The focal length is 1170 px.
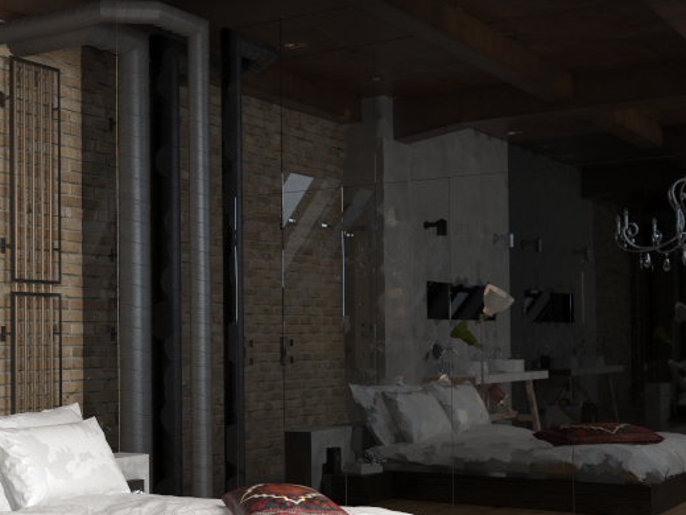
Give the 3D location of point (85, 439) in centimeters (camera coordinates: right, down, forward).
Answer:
(-121, 85, 537)

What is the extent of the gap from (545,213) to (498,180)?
32cm

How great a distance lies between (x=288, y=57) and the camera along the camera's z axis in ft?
23.3

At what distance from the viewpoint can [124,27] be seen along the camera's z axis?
726 centimetres

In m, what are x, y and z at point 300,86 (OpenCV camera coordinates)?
(-0.26, -1.02, 7.04)

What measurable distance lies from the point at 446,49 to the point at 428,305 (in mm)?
1413

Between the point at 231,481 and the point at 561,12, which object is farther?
the point at 231,481

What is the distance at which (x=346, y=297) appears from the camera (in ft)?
22.4

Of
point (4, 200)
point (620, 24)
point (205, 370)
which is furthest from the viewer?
point (205, 370)

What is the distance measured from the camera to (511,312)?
634 cm

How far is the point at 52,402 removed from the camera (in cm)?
596

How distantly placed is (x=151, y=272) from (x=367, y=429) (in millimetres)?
1828

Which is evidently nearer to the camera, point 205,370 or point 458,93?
point 458,93

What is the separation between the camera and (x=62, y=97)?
20.2 feet

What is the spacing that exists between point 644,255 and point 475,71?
4.45 feet

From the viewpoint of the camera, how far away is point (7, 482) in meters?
4.98

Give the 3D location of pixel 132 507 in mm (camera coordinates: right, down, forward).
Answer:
(-884, 1054, 4831)

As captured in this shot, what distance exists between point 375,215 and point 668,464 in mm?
2066

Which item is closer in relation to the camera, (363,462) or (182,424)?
(363,462)

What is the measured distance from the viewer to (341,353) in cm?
681

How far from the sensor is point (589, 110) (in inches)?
245

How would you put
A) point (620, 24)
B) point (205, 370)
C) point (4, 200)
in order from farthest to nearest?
point (205, 370) > point (620, 24) > point (4, 200)

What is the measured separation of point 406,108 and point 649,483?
2395mm
